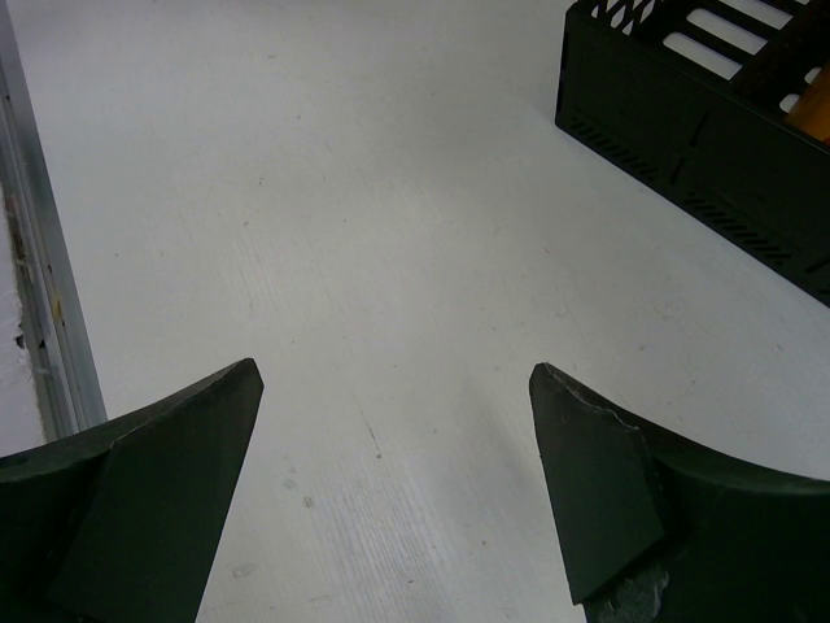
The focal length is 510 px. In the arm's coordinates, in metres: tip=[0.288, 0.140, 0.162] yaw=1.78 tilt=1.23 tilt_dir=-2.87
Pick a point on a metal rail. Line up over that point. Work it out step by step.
Metal rail: pixel (46, 299)
Going straight down, the gripper lands at: (446, 433)
Offset right in the picture ≈ -0.310 m
Offset up in the picture ≈ 0.105 m
Picture right, in the arm's axes = (cos(yaw), sin(yaw)) = (cos(1.78), sin(1.78)) = (-0.208, 0.978)
Picture up, in the arm's axes = (-sin(yaw), cos(yaw)) = (-0.978, -0.208)
Move = offset right * picture right + offset up * picture up = -0.310 * (-0.208, 0.978) + 0.105 * (-0.978, -0.208) = (-0.038, -0.325) m
Goal = tip + move = (0.288, 0.140) + (-0.038, -0.325) = (0.250, -0.185) m
Length of the move = sqrt((-0.038)^2 + (-0.325)^2) = 0.327 m
Lined up before moving (within 0.02 m)? 0.327 >= 0.02, so no
